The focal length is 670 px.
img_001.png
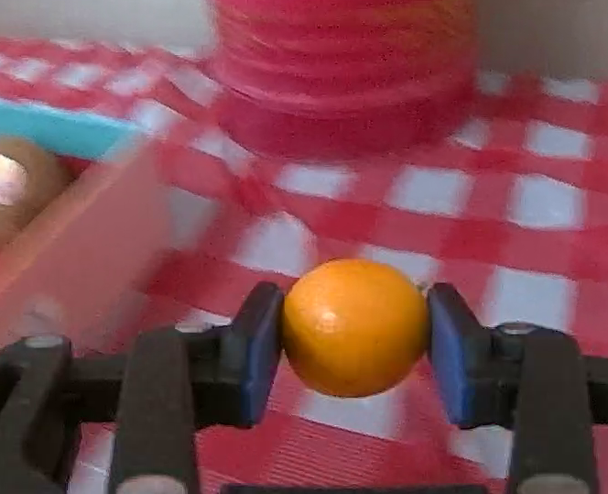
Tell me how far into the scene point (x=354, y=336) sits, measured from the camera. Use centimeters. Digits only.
12.5

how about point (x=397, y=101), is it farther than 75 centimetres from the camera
no

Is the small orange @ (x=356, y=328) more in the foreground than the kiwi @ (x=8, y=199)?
yes

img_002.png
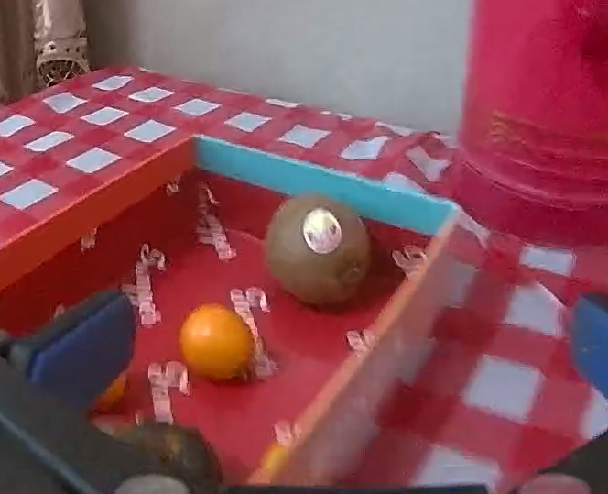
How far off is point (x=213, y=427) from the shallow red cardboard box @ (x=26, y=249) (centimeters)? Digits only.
12.4

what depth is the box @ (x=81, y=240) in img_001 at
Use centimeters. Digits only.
24.3

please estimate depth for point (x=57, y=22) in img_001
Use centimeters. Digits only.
58.7

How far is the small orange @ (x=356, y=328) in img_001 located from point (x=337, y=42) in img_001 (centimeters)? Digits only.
22.0

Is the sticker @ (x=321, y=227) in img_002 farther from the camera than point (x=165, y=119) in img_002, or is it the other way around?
point (x=165, y=119) in img_002

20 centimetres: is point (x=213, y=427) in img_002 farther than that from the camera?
yes

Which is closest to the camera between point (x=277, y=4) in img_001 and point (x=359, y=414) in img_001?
point (x=359, y=414) in img_001

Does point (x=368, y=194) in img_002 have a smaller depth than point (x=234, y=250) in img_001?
no

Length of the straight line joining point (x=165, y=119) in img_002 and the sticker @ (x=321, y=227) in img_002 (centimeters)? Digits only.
28.9

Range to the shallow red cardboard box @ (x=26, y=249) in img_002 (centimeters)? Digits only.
31.8

